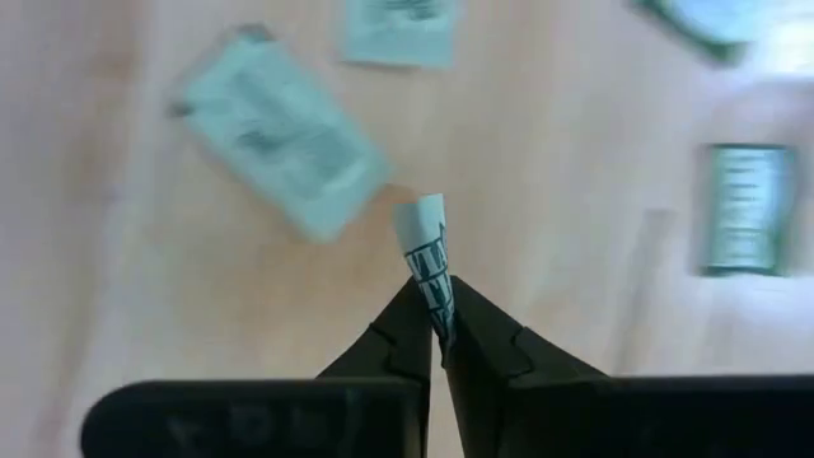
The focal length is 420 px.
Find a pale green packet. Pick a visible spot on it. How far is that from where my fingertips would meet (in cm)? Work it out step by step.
Where the fingertips would meet: pixel (443, 300), depth ≈ 10.9 cm
Pale green packet: pixel (400, 31), depth ≈ 13.6 cm
Forward = object depth - fingertip depth = 13.6 - 10.9 = 2.7 cm
Right of the fingertips ≈ -1.1 cm
Down from the fingertips ≈ -8.4 cm
Distance = sqrt(forward^2 + right^2 + down^2) = sqrt(2.7^2 + (-1.1)^2 + (-8.4)^2) = 8.9 cm
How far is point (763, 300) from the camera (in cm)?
17.0
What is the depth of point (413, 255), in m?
0.09
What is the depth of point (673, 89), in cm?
15.5
